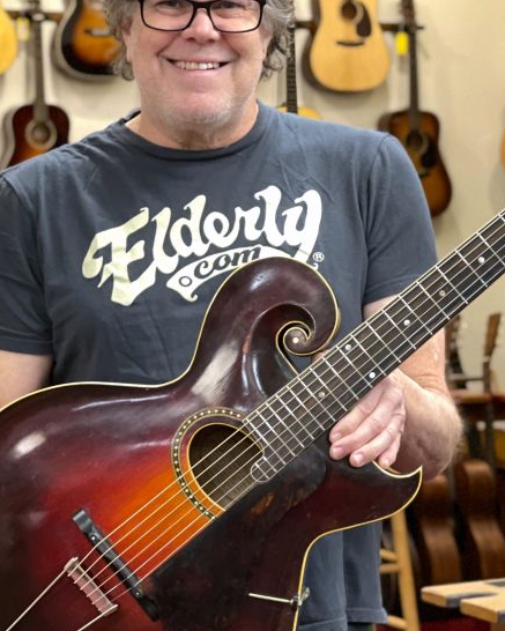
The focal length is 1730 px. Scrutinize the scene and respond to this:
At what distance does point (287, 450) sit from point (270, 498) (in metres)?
0.06

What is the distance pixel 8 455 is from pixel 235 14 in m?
0.51

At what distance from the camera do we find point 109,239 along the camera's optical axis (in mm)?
1861

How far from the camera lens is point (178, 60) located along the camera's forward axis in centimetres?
179

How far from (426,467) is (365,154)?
35cm

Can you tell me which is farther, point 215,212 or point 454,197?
point 454,197

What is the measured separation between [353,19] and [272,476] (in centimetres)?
575

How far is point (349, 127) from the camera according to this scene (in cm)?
197

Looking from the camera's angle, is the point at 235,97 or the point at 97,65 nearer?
the point at 235,97

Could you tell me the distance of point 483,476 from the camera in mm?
6314

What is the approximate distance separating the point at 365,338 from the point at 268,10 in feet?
1.27

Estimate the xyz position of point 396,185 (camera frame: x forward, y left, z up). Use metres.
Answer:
(1.91, -0.16, 0.14)

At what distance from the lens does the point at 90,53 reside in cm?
688

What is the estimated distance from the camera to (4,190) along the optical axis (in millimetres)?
1892

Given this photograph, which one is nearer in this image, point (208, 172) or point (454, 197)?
point (208, 172)

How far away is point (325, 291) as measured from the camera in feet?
5.58

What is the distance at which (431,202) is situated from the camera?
7.33 metres

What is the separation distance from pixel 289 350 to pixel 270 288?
7cm

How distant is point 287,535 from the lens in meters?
1.74

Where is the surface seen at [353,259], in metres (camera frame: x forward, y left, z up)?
(1.87, -0.11, 0.06)

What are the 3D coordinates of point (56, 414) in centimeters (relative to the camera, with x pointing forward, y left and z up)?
(175, 20, -10)
